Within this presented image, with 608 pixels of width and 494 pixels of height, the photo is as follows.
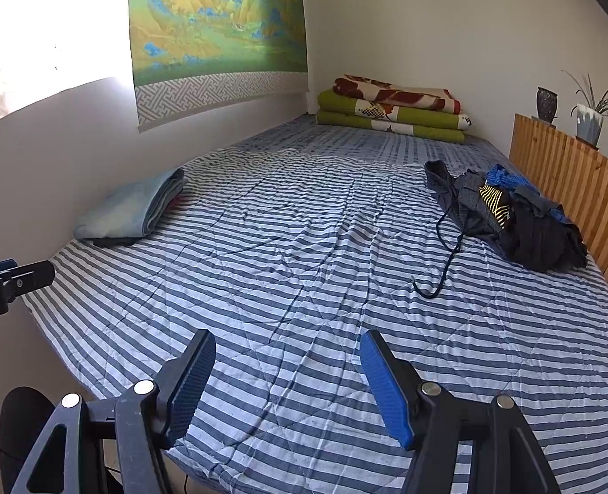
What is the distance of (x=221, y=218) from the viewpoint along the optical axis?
1.921ft

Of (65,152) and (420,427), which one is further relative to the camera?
(65,152)

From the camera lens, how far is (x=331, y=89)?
138.8 centimetres

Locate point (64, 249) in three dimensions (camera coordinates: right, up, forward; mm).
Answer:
(-669, 8, 553)

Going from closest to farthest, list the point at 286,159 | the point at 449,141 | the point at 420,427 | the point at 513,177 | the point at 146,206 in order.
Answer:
the point at 420,427 < the point at 513,177 < the point at 146,206 < the point at 286,159 < the point at 449,141

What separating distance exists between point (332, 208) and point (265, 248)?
188mm

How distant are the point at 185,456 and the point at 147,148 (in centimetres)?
93.0

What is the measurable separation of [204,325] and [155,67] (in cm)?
84.4

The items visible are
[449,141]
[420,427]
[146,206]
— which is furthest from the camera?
[449,141]

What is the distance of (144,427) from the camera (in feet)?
0.177

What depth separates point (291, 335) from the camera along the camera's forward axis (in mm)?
326

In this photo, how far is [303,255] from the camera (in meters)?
0.461

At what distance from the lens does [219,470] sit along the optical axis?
0.173 meters

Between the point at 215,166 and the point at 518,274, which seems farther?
the point at 215,166

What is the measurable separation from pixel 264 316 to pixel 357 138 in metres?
1.081

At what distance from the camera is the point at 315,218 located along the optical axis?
55.8cm

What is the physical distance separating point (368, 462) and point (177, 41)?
1.173 metres

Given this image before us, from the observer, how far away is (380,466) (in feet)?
0.610

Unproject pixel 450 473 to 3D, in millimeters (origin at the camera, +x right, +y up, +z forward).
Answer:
(38, -54, 43)

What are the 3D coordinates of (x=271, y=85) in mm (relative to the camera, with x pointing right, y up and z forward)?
(-165, 890, 1309)

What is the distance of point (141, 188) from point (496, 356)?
2.821ft

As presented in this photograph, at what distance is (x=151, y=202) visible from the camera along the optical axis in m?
0.588
